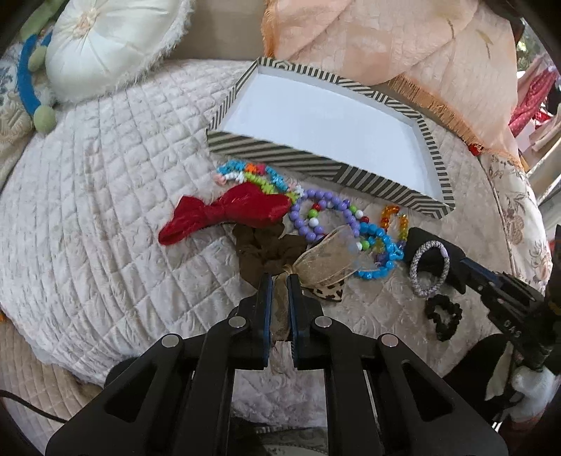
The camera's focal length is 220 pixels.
Operator: Along the viewing direction, how far away is the empty chevron-striped tray at (396,182), in inches?
Robot: ~8 inches.
Operator: How far from the camera would you say the sheer beige ribbon bow at (324,261) is, in inches?
Robot: ~6 inches.
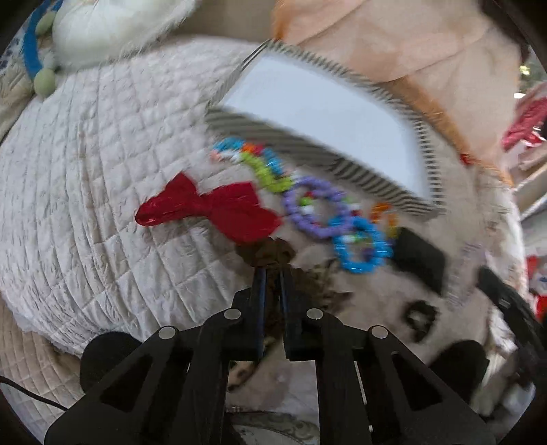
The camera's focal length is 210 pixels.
Operator: Along the viewing direction, how far away is the striped tray at (301,147), in inches?
Robot: ~8 inches.
Operator: How far from the camera would you say the surface at (234,323) is, in inches?
Robot: ~3 inches.
